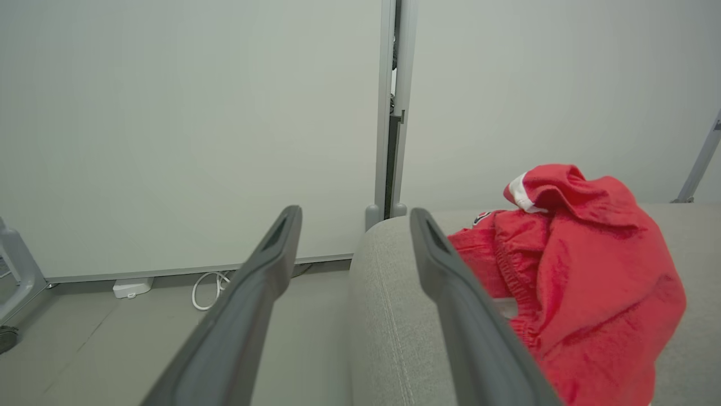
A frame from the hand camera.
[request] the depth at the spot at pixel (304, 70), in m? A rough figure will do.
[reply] 0.60 m
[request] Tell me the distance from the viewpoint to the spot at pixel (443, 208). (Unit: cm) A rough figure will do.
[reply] 81 cm
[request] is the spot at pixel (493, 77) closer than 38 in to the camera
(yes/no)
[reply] yes
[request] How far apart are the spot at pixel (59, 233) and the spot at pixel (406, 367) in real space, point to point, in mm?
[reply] 909 mm
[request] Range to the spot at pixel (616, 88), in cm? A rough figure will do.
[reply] 71 cm
